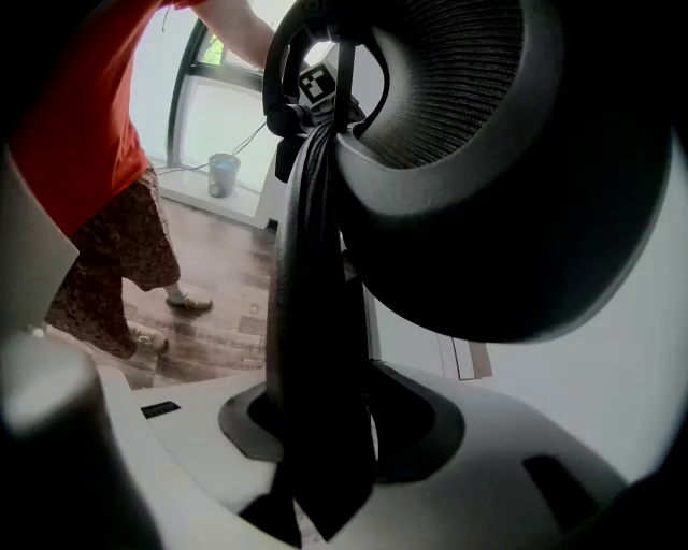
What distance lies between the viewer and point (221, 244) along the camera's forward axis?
101.0 centimetres

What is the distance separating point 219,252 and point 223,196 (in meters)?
0.536

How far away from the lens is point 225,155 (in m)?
0.933

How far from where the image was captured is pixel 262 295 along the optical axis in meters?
1.014

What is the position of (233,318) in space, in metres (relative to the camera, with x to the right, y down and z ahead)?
(-0.651, 0.258, 0.826)

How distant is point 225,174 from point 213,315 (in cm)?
101.8

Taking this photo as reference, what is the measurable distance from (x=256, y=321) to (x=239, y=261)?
0.455 meters

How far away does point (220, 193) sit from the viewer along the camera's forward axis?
1055 mm

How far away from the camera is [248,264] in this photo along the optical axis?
41.99 inches

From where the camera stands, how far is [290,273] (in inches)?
2.79

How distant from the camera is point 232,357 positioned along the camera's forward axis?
0.713 meters

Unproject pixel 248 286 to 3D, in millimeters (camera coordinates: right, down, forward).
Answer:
(-641, 78, 988)

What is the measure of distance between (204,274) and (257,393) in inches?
45.39

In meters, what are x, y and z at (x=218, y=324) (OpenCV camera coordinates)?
(-0.707, 0.282, 0.753)

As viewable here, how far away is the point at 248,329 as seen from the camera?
849 millimetres

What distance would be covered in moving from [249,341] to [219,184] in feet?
3.876

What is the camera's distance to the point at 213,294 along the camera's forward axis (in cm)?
81.5
